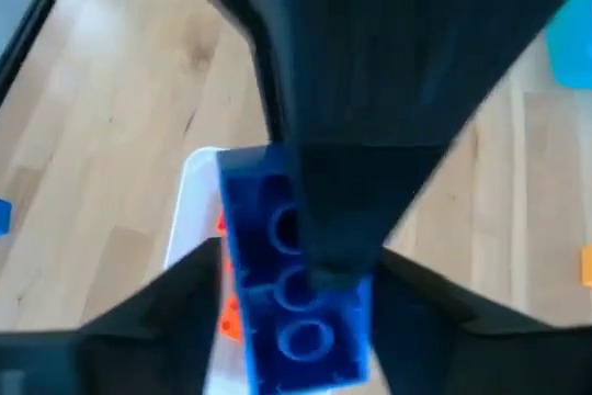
Query: Starting from the middle of the photo, should the arm slide right or left to avoid the orange brick located at (591,273)?
Options: left | right
Result: left
Query: To slide the orange brick located at (591,273) away from the centre of the photo, which side of it should I push, left or right?
Options: left | right
Result: left
Query: If I push the teal bin located at (577,36) from its right side, will it move toward the centre or away from the centre of the photo?
Options: toward the centre | away from the centre
Result: toward the centre
